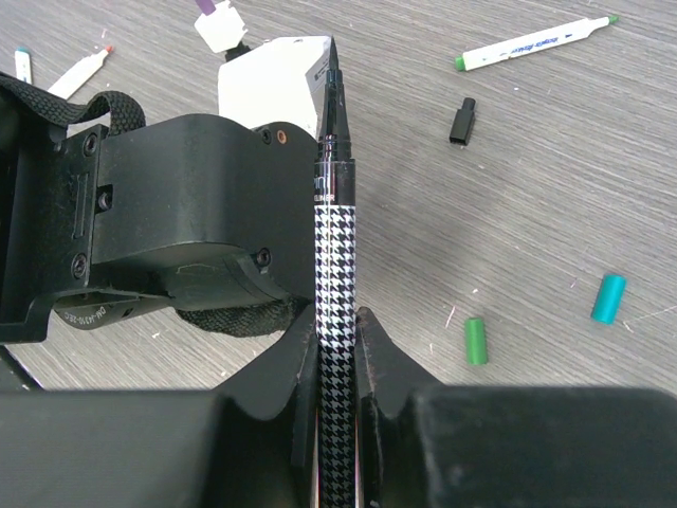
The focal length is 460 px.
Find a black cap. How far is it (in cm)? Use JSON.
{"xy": [463, 122], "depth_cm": 33.3}
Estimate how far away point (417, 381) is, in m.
0.085
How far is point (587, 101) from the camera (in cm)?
31.7
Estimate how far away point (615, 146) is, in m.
0.306
